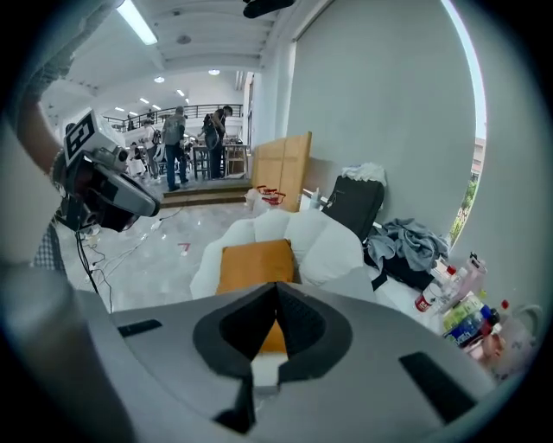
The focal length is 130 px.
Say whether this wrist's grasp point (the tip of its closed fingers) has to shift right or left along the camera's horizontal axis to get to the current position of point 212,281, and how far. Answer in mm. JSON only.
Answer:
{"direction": "left", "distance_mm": 301}

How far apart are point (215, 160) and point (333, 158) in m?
2.424

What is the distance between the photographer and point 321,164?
104.0 centimetres

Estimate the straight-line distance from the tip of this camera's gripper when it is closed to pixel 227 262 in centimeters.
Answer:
53.8

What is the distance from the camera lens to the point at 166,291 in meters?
0.677

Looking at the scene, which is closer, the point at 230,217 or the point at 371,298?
the point at 371,298

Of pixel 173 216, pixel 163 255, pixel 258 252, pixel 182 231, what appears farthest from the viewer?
pixel 173 216

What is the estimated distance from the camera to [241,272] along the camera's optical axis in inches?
18.62

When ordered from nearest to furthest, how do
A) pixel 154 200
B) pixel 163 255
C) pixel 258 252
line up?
pixel 154 200 → pixel 258 252 → pixel 163 255

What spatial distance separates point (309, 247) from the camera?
2.041 feet

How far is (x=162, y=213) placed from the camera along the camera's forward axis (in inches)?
65.45

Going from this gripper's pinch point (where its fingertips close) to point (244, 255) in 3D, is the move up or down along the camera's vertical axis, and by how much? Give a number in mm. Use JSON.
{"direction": "down", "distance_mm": 108}

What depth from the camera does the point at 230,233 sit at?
2.639 ft

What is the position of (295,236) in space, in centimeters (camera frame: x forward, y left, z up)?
(69.0, -10.5, -9.0)

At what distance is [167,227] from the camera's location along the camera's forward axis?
4.440 feet

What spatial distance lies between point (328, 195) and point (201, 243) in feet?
4.112

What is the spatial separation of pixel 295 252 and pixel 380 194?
0.545 metres

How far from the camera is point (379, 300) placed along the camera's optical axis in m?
0.367

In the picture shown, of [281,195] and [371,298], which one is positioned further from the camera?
[281,195]

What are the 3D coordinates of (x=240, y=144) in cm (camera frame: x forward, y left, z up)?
(255.6, 75.5, 164.6)

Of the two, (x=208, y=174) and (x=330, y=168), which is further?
(x=208, y=174)

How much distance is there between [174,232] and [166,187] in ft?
5.750

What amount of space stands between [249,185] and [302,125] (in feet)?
5.357

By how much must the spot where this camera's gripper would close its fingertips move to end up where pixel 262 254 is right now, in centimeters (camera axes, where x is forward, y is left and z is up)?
(44.0, 4.9, -9.7)

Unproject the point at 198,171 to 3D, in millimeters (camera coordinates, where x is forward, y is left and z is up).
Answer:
(2765, 1849, 1154)

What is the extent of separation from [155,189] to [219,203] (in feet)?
5.420

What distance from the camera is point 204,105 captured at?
4419 mm
